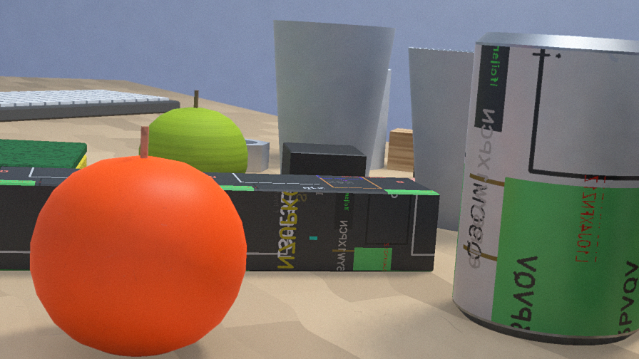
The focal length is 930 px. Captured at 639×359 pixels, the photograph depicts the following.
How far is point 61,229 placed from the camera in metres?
0.271

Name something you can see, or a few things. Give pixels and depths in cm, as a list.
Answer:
- cup (330, 82): 56.2 cm
- can (551, 189): 32.4 cm

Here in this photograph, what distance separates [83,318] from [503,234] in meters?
0.151

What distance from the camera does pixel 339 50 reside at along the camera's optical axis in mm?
557

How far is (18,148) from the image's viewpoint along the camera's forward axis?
51.6 centimetres

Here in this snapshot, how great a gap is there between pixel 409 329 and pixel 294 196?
9.1 cm

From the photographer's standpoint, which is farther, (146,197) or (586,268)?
(586,268)

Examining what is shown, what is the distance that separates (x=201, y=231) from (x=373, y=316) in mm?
103

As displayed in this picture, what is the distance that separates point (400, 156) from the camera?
29.26 inches

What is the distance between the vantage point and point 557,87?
31.8 cm

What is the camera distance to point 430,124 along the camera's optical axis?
0.518m

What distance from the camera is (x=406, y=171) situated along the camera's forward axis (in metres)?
0.743

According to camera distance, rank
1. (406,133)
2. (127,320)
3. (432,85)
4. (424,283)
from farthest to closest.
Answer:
(406,133) → (432,85) → (424,283) → (127,320)

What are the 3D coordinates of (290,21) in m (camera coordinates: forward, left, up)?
(0.564, 0.018, 0.096)

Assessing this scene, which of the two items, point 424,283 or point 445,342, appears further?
point 424,283

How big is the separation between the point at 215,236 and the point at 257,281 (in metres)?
0.118

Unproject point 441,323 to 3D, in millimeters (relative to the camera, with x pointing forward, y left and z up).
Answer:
(351, -46, -54)

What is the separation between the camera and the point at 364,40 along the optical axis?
1.837 ft
